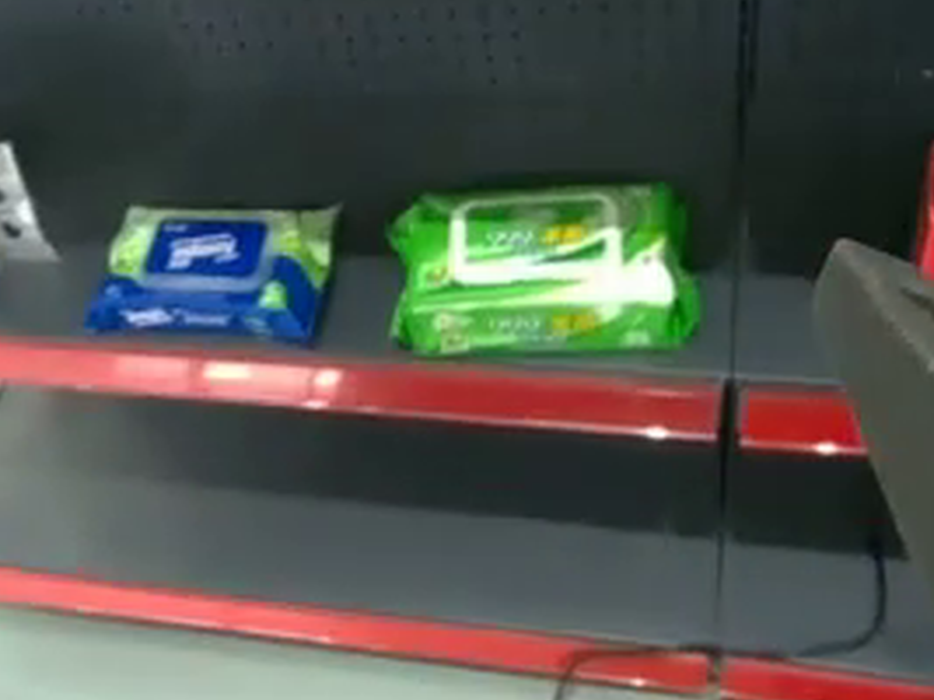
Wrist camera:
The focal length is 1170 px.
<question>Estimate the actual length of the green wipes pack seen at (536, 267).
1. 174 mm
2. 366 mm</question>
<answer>1. 174 mm</answer>
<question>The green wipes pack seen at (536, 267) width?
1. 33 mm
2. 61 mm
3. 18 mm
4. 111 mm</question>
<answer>4. 111 mm</answer>
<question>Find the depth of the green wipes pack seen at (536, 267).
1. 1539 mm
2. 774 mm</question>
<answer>2. 774 mm</answer>
